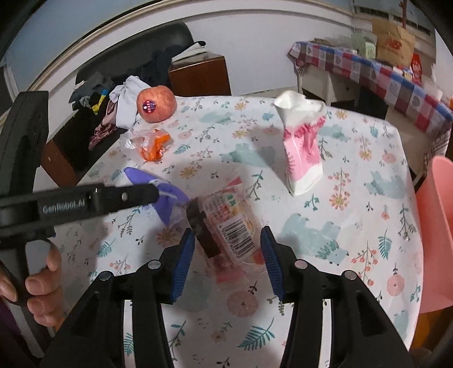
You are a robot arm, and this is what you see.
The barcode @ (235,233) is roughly 1.5 centimeters across.
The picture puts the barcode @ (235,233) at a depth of 10.3 centimeters.
